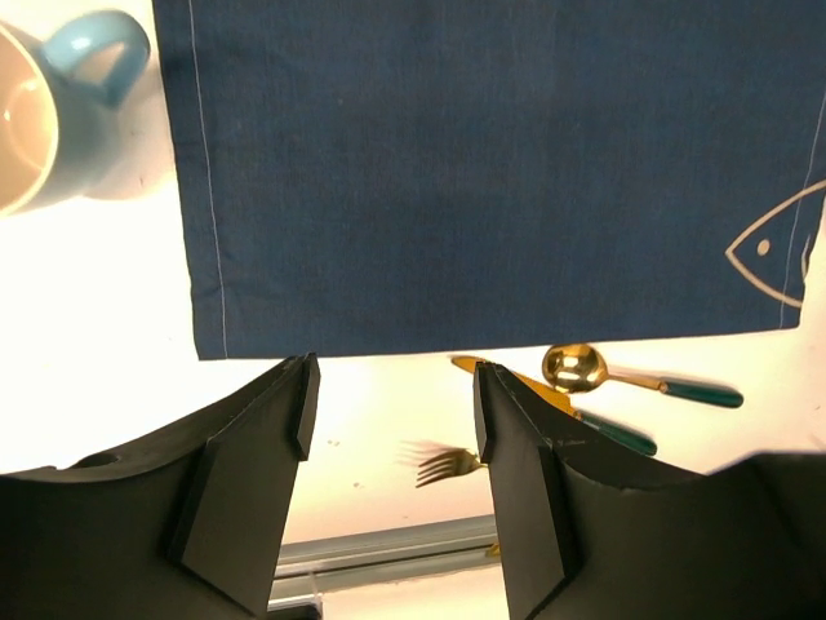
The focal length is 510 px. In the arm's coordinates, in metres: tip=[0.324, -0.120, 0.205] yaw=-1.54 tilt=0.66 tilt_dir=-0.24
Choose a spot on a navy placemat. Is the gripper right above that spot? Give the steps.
Navy placemat: pixel (414, 175)
Where the gripper would land: (345, 268)
Gap right in the picture ≈ 0.045 m
Gap up in the picture ≈ 0.059 m
Picture right, in the arm's axes = (cos(yaw), sin(yaw)) = (cos(-1.54), sin(-1.54)) = (0.031, -1.000)
Picture up, in the arm's axes = (-sin(yaw), cos(yaw)) = (1.000, 0.031)
Move = gap right × picture right + gap up × picture up = 0.045 × (0.031, -1.000) + 0.059 × (1.000, 0.031) = (0.060, -0.043) m
Target = tip + move = (0.324, -0.120) + (0.060, -0.043) = (0.384, -0.163) m
Distance to move = √(0.060² + (-0.043)²) = 0.074 m
Lined up (within 0.02 m)? 0.074 ≥ 0.02, so no
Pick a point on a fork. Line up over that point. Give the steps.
Fork: pixel (457, 461)
Where the gripper would land: (345, 268)
Gap right in the picture ≈ 0.082 m
Gap up in the picture ≈ -0.154 m
Picture right, in the arm's axes = (cos(yaw), sin(yaw)) = (cos(-1.54), sin(-1.54)) = (0.031, -1.000)
Picture up, in the arm's axes = (-sin(yaw), cos(yaw)) = (1.000, 0.031)
Move = gap right × picture right + gap up × picture up = 0.082 × (0.031, -1.000) + (-0.154) × (1.000, 0.031) = (-0.151, -0.087) m
Target = tip + move = (0.324, -0.120) + (-0.151, -0.087) = (0.173, -0.207) m
Distance to move = √((-0.151)² + (-0.087)²) = 0.174 m
Lined up already (within 0.02 m)? 0.174 ≥ 0.02, so no
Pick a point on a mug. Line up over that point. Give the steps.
Mug: pixel (58, 122)
Where the gripper would land: (345, 268)
Gap right in the picture ≈ -0.116 m
Gap up in the picture ≈ 0.076 m
Picture right, in the arm's axes = (cos(yaw), sin(yaw)) = (cos(-1.54), sin(-1.54)) = (0.031, -1.000)
Picture up, in the arm's axes = (-sin(yaw), cos(yaw)) = (1.000, 0.031)
Move = gap right × picture right + gap up × picture up = -0.116 × (0.031, -1.000) + 0.076 × (1.000, 0.031) = (0.072, 0.118) m
Target = tip + move = (0.324, -0.120) + (0.072, 0.118) = (0.396, -0.002) m
Distance to move = √(0.072² + 0.118²) = 0.138 m
Lined up already (within 0.02 m)? 0.138 ≥ 0.02, so no
